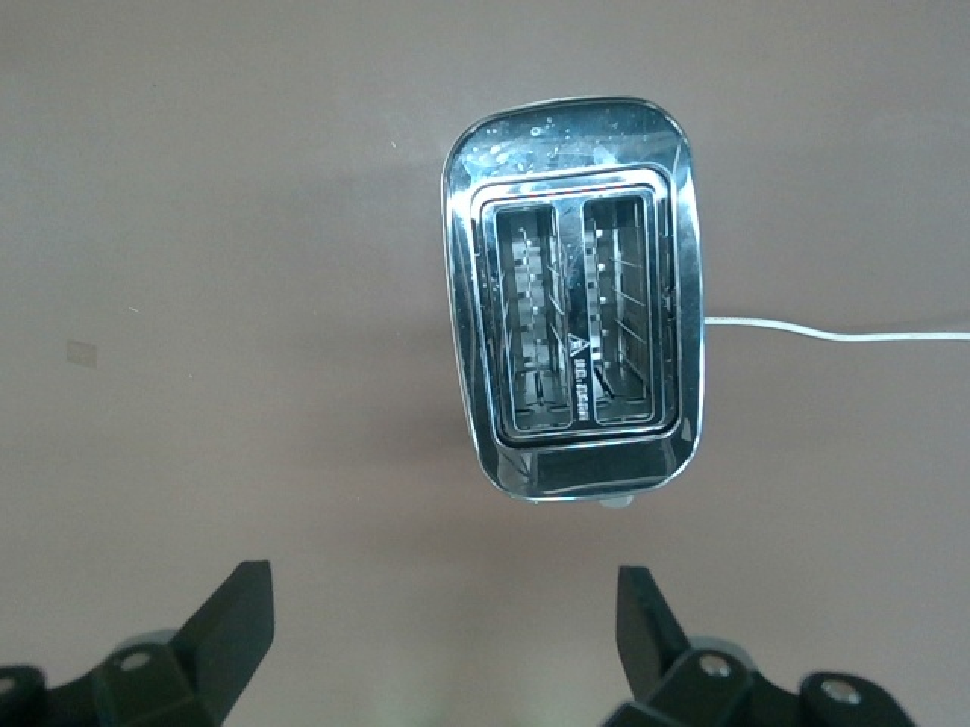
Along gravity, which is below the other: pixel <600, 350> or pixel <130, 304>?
Pixel <130, 304>
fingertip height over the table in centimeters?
39.6 cm
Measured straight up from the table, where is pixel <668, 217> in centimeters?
18.5 cm
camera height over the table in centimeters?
54.3 cm
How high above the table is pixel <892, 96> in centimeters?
0.0 cm
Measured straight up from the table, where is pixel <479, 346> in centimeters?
18.5 cm
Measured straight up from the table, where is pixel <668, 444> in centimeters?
18.0 cm
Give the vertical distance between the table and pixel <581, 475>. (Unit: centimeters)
18.2 cm
